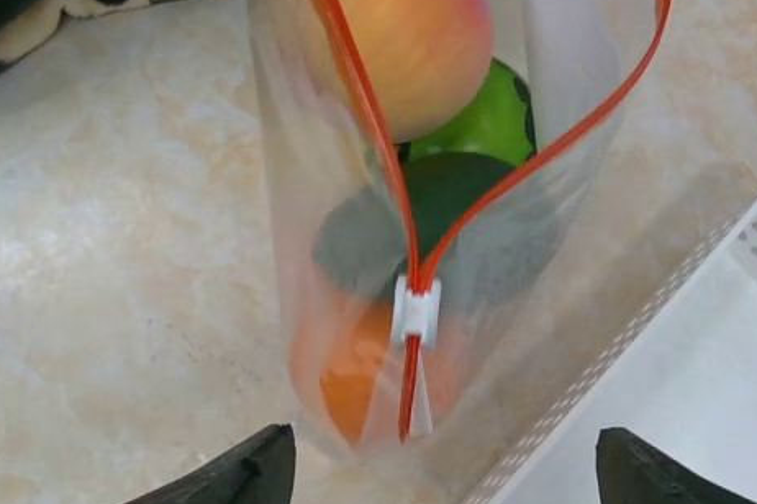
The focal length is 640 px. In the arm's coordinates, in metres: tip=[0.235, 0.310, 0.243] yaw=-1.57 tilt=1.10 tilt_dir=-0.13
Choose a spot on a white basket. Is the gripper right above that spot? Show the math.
White basket: at (752, 370)
Where the gripper would land: (349, 462)
Error right in the image ~ 0.268 m
Error up in the image ~ 0.065 m
Image right, in the arm's axes = (cos(yaw), sin(yaw)) = (cos(-1.57), sin(-1.57)) = (0.001, -1.000)
Image up, in the arm's axes = (-sin(yaw), cos(yaw)) = (1.000, 0.001)
Move = error right * image right + error up * image up = 0.268 * (0.001, -1.000) + 0.065 * (1.000, 0.001) = (0.065, -0.268) m
Target = tip + move = (0.235, 0.310) + (0.065, -0.268) = (0.300, 0.042) m
Distance to move = sqrt(0.065**2 + (-0.268)**2) = 0.276 m
Lined up (within 0.02 m)? 0.276 >= 0.02, so no
